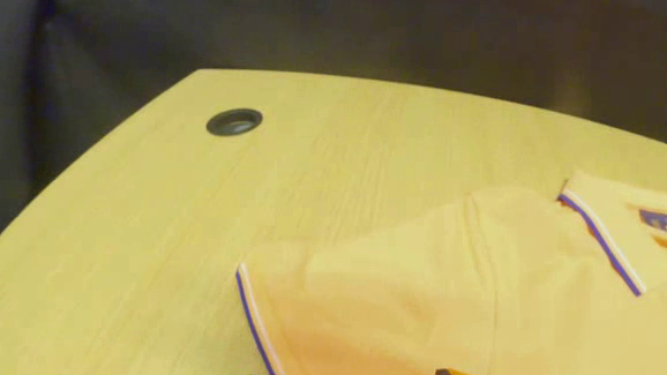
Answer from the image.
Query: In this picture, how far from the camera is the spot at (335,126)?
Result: 36.4 centimeters
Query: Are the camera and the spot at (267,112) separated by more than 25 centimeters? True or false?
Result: true
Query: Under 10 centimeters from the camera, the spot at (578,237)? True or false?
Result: false
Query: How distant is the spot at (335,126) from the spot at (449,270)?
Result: 21.0 centimeters
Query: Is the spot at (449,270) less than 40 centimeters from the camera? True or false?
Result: true
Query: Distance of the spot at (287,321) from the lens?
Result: 18.0 centimeters
